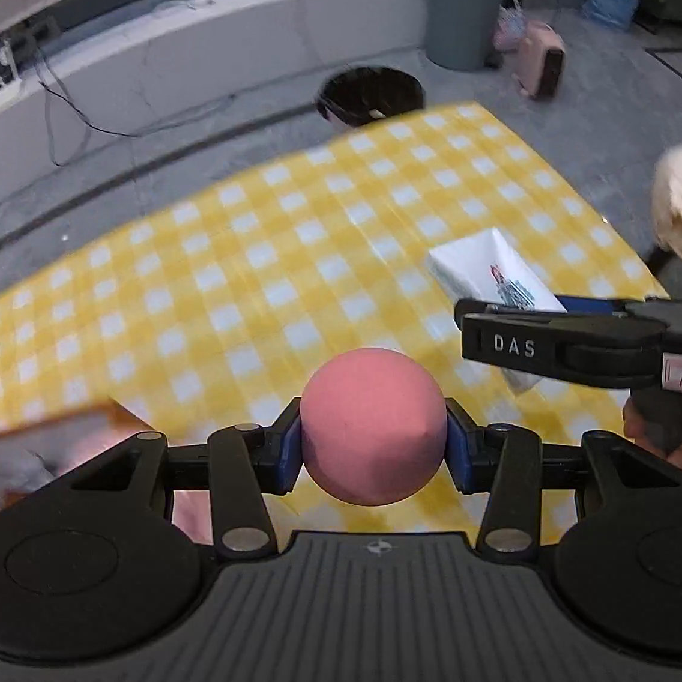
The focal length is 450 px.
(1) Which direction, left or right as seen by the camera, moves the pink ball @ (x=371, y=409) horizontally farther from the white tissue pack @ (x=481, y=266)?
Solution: left
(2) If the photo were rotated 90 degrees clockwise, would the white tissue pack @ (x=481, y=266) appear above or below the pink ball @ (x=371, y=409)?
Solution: below
